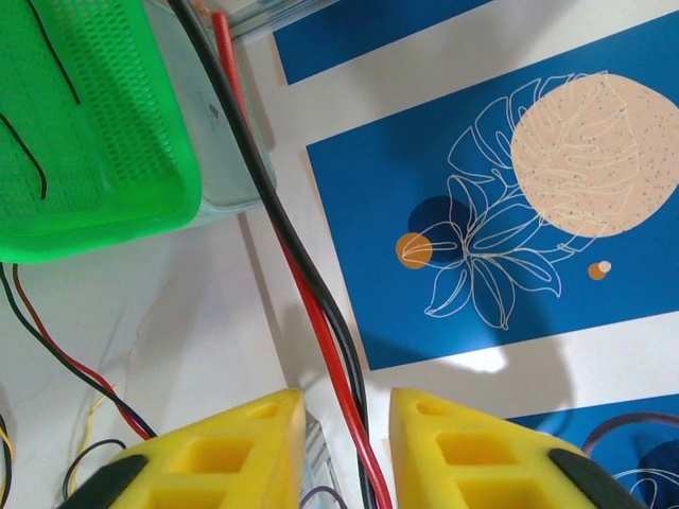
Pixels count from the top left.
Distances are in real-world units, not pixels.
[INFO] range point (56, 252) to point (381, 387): 59 cm
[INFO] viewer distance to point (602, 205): 63 cm
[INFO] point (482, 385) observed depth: 70 cm
